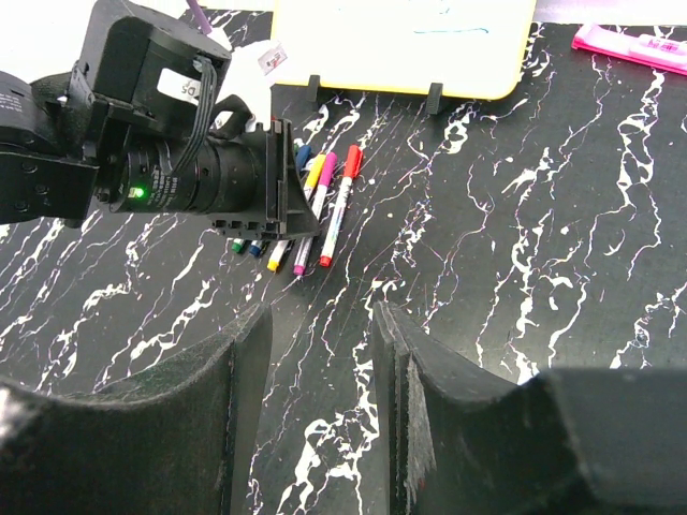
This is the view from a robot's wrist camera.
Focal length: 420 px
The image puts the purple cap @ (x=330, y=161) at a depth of 45.9 centimetres.
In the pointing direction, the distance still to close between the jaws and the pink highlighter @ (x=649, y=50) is 32.0 centimetres.
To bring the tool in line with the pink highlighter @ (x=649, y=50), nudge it right.
